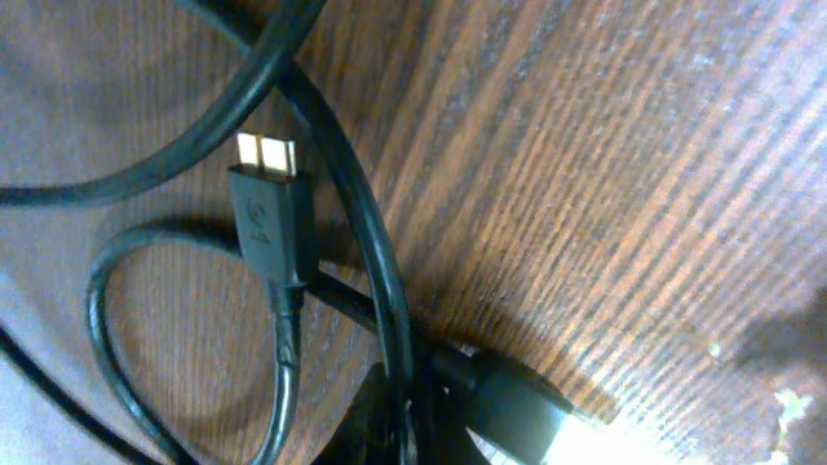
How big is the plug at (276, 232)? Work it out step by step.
Physical size ≈ 2.8 cm
Endpoints: (265, 137), (282, 284)
Size in pixels = √((282 − 265)² + (284 − 137)²) = 148 px
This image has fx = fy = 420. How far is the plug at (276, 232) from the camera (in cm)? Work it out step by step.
Distance from the camera = focal length × physical size / size in pixels = 420 × 2.8 / 148 = 7.9 cm
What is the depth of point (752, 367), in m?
0.07
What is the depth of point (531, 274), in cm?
7.6
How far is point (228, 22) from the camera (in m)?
0.07
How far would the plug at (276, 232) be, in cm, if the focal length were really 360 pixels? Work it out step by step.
Distance from the camera = focal length × physical size / size in pixels = 360 × 2.8 / 148 = 6.8 cm
